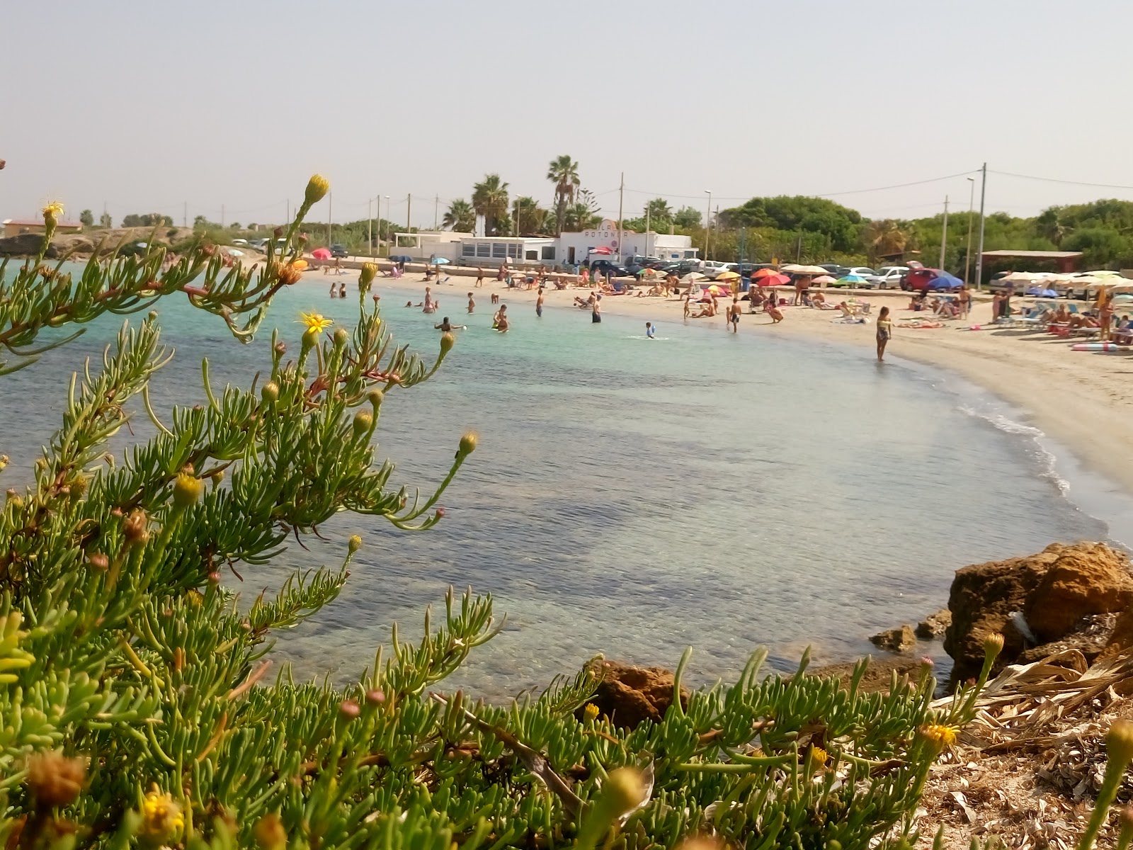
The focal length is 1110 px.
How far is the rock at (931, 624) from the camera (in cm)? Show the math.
Edges: (915, 632), (951, 614)
True size ≈ 29.8 cm
Size in the image = √((951 - 915)² + (632 - 614)²) = 40 px
Depth = focal length · true size / size in the image = 1110 · 29.8 / 40 = 827.0 cm
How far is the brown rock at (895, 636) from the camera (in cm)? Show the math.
Edges: (871, 643), (915, 629)
True size ≈ 32.5 cm
Size in the image = √((915 - 871)² + (643 - 629)²) = 46 px
Depth = focal length · true size / size in the image = 1110 · 32.5 / 46 = 784.2 cm
